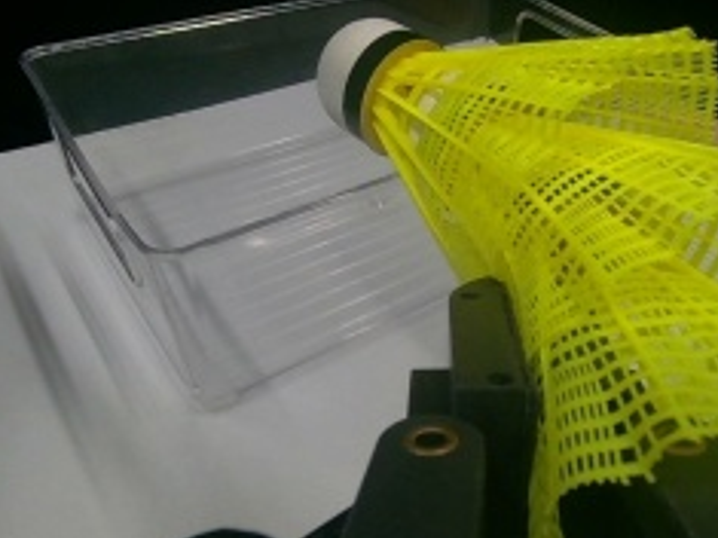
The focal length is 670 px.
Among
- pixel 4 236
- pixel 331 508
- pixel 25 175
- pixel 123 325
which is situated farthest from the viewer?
pixel 25 175

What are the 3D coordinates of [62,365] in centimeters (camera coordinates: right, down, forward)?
(-11.2, 3.7, 27.3)

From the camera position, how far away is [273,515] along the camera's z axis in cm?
22.3

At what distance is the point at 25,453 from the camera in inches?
9.60

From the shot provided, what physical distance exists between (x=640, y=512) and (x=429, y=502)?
0.071 ft

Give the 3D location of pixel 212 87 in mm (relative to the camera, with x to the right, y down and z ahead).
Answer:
(-75, -95, 365)

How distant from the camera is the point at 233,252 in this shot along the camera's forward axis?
8.43 inches

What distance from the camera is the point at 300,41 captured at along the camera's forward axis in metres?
0.373

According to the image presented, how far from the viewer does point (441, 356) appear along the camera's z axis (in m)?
0.272

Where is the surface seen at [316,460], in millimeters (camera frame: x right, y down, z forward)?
(-14, 68, 238)

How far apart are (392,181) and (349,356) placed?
0.079 m

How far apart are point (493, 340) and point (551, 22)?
1.097 ft

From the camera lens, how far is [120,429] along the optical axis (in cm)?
25.1

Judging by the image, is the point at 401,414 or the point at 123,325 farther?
the point at 123,325

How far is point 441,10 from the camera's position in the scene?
39.9cm

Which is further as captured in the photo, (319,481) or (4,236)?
(4,236)

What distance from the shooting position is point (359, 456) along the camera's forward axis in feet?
0.781

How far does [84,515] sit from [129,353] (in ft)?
0.227

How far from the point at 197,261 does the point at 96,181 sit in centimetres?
5.4

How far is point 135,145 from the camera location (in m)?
0.389

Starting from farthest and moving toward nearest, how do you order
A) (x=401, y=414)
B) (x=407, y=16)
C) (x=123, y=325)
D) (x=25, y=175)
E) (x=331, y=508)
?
(x=407, y=16)
(x=25, y=175)
(x=123, y=325)
(x=401, y=414)
(x=331, y=508)

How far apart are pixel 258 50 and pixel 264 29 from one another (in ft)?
0.042
